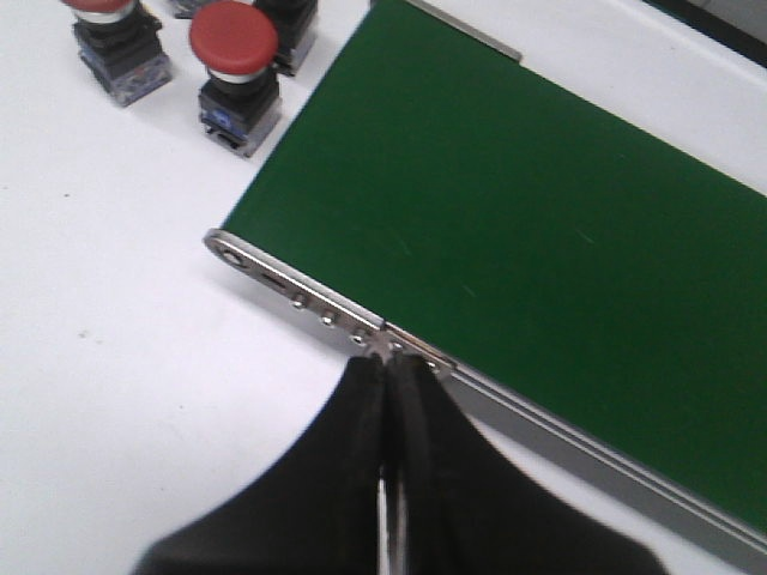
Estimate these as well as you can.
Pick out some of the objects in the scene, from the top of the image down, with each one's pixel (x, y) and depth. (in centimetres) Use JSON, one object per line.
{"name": "black block with red top", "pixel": [118, 40], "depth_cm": 28.4}
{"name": "black block with red top", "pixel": [236, 43], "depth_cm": 26.1}
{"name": "green metal box", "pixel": [595, 290], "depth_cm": 25.8}

